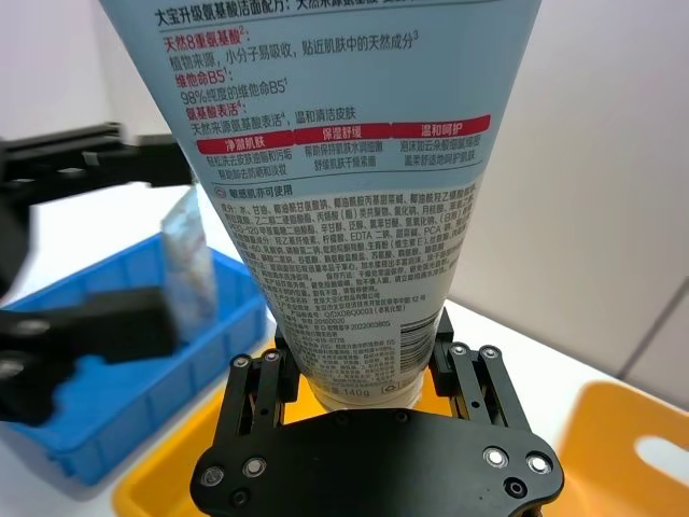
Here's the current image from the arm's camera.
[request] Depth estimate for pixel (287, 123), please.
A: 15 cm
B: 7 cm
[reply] B
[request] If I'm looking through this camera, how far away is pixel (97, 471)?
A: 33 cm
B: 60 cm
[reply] A
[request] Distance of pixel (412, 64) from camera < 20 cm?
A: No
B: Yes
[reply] B
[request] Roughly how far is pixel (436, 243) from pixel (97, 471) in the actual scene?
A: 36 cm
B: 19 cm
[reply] A
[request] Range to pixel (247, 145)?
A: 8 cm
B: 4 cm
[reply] A
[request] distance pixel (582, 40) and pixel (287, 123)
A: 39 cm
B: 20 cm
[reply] A
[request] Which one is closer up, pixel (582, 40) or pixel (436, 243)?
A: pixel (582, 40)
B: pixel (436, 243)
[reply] B
